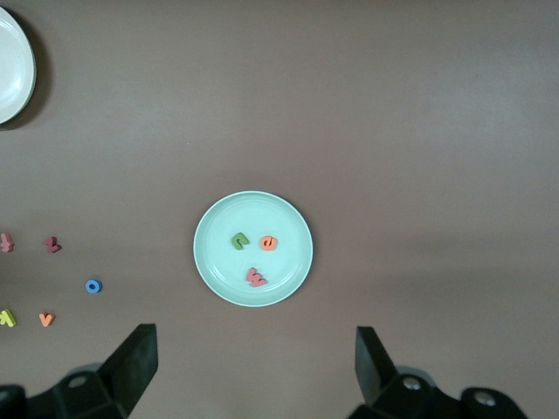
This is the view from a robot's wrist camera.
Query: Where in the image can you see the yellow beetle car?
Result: not in frame
